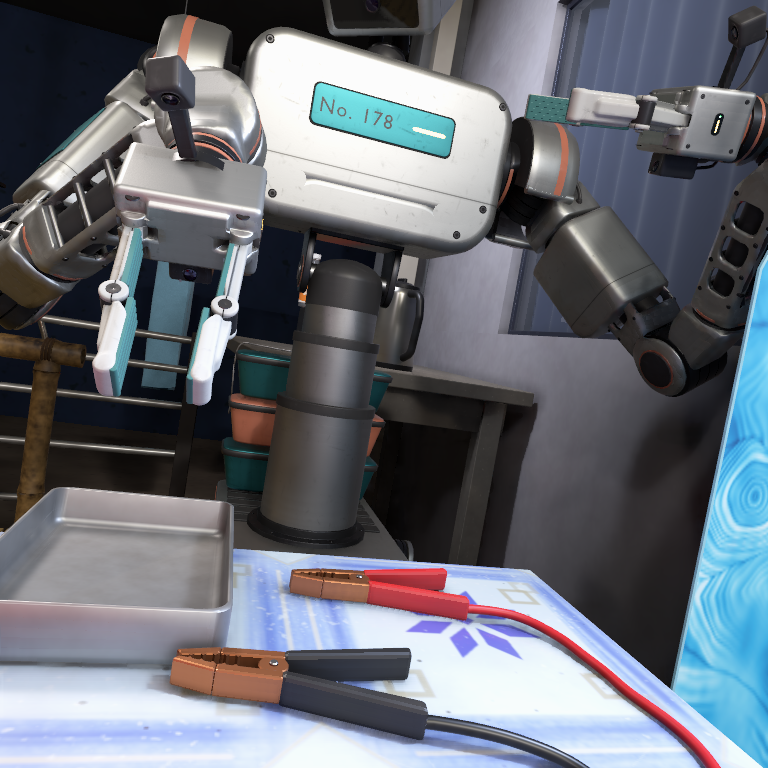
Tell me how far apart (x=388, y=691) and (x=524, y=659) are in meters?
0.093

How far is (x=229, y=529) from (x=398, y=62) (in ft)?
2.417

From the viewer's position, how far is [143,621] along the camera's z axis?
26.0 cm

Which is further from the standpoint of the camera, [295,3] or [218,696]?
[295,3]

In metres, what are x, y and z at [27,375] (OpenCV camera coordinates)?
(-2.387, -0.057, 3.945)

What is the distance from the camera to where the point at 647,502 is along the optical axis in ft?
3.836

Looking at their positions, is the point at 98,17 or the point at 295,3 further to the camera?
the point at 98,17

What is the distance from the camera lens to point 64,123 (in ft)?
12.615

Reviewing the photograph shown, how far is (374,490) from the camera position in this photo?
2524 millimetres

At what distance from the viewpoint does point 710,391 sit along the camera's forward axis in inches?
41.66

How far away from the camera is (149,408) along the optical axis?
4.154 m

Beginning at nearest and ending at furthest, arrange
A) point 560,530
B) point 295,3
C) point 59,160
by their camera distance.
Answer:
point 59,160, point 560,530, point 295,3

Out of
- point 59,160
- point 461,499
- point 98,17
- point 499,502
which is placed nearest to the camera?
point 59,160

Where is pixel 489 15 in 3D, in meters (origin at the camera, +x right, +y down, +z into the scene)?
(0.444, -1.550, 2.478)

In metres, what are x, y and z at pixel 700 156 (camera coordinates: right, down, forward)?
(0.298, -0.214, 0.555)

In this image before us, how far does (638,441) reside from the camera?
122.0 centimetres

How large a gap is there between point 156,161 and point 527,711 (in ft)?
1.339

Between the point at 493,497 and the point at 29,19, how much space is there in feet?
13.722

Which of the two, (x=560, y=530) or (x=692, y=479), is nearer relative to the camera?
(x=692, y=479)

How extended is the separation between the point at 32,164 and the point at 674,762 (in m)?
4.589

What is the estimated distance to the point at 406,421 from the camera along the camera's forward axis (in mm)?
1545

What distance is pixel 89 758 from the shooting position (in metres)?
0.206

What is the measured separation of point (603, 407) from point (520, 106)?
4.022ft
